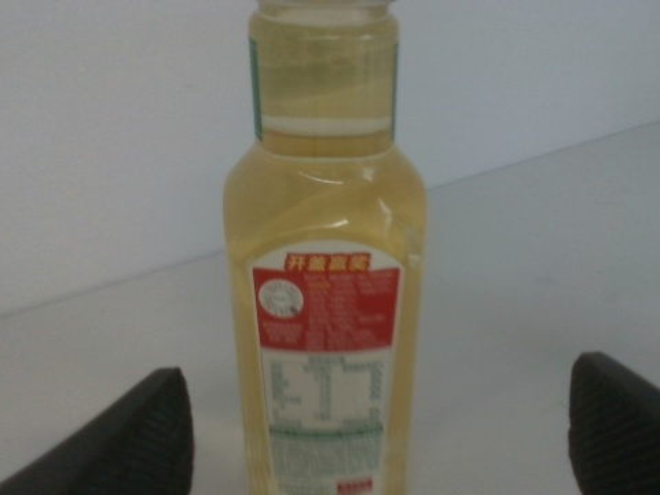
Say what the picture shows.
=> A clear bottle of pale yellow liquid with a red and white label stands on a light surface in front of a pale wall, between two dark gripper fingers.
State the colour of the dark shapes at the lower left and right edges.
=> They are black.
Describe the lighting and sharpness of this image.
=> Dim lighting, slightly blurry
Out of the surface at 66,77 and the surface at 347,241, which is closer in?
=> The surface at 347,241.
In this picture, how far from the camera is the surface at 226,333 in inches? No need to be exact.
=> Around 14 in.
